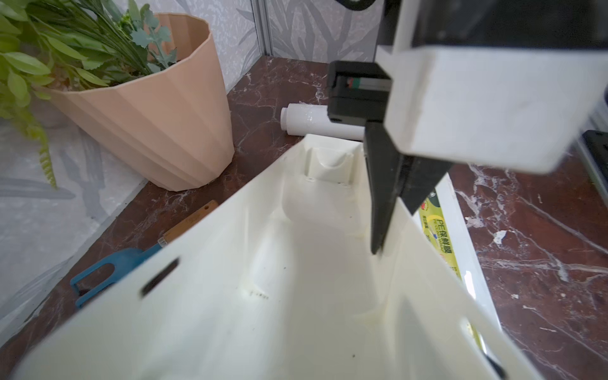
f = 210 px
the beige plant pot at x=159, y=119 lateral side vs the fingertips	left
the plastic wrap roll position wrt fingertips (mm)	right: 4, then up: 18, then forward: 336
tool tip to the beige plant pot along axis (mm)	186
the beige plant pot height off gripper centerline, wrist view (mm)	up: 45
